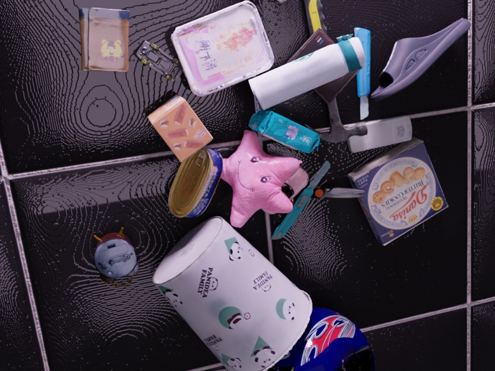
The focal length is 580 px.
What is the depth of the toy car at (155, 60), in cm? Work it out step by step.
Opposite edges: (139, 47), (180, 74)
Real span across the line of sight ≈ 9.3 cm
Span in the image = √((180 − 139)² + (74 − 47)²) = 49 px
Depth = focal length × real span ÷ span in the image = 580 × 9.3 ÷ 49 = 110.1 cm
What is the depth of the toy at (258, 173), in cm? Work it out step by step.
Opposite edges: (244, 130), (244, 225)
Real span across the line of sight ≈ 18.9 cm
Span in the image = 225 − 130 = 95 px
Depth = focal length × real span ÷ span in the image = 580 × 18.9 ÷ 95 = 115.4 cm
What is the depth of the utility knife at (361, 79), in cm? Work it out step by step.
Opposite edges: (361, 27), (367, 117)
Real span across the line of sight ≈ 18.9 cm
Span in the image = √((367 − 361)² + (117 − 27)²) = 90 px
Depth = focal length × real span ÷ span in the image = 580 × 18.9 ÷ 90 = 121.8 cm
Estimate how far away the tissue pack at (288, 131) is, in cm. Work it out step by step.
Opposite edges: (251, 116), (317, 147)
Real span across the line of sight ≈ 14.8 cm
Span in the image = √((317 − 251)² + (147 − 116)²) = 73 px
Depth = focal length × real span ÷ span in the image = 580 × 14.8 ÷ 73 = 117.6 cm
